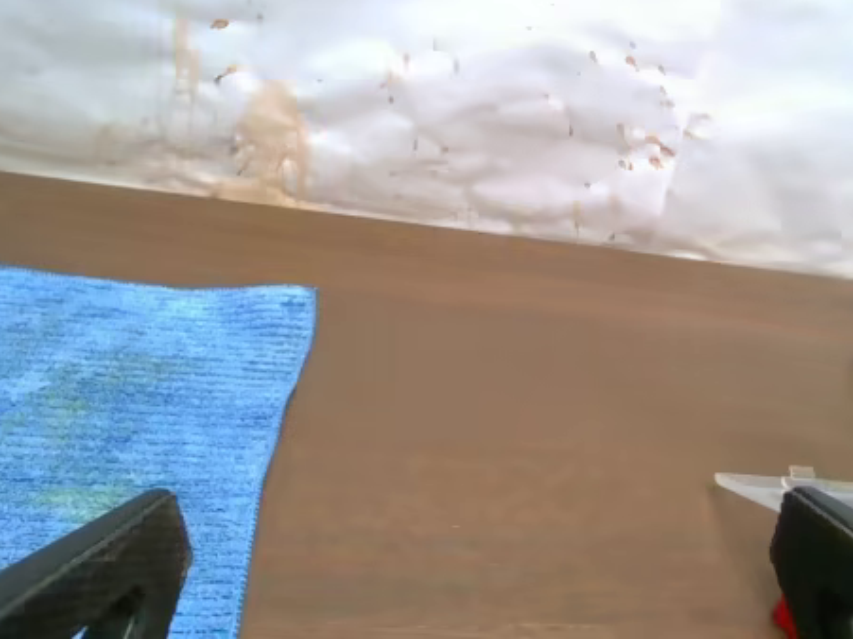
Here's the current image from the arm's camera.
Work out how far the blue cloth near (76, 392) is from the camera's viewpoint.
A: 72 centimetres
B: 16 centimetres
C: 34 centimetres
C

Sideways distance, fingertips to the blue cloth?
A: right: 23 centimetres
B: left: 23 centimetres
B

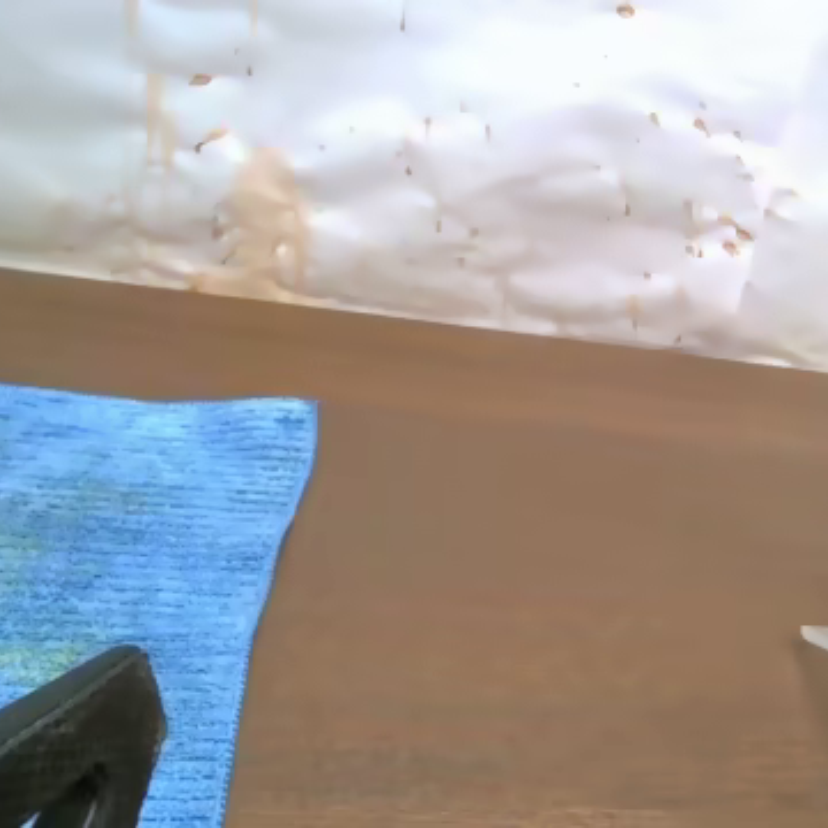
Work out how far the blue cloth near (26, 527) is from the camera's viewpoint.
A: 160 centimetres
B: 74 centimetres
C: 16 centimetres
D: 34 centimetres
D

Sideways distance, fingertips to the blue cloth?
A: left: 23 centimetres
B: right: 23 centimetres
A

